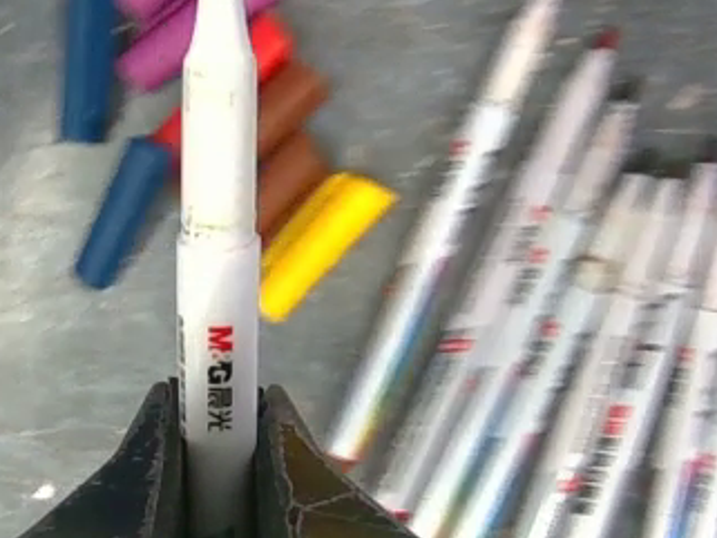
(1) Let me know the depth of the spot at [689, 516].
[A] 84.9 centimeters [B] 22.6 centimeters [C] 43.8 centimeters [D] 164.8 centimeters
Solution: [B] 22.6 centimeters
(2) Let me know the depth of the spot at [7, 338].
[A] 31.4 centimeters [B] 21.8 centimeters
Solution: [B] 21.8 centimeters
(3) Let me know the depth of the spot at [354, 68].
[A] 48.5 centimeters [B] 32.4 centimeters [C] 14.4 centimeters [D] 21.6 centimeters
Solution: [D] 21.6 centimeters
